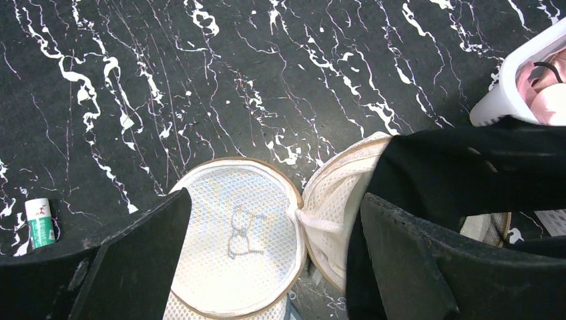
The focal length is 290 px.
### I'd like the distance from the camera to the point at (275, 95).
35.5 cm

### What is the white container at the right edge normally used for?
Holding things.

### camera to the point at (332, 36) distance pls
37.1 cm

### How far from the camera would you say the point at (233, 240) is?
30.5 cm

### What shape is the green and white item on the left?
A small cylinder.

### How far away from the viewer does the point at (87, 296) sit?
7.0 cm

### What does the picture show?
A gripper's dark fingers reach over a black surface with white marbled veins, where there are pale round-ended mesh items, a small green and white cylinder and part of a white container with pink contents.

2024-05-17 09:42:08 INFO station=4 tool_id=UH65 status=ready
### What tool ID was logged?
The logged tool ID is UH65.

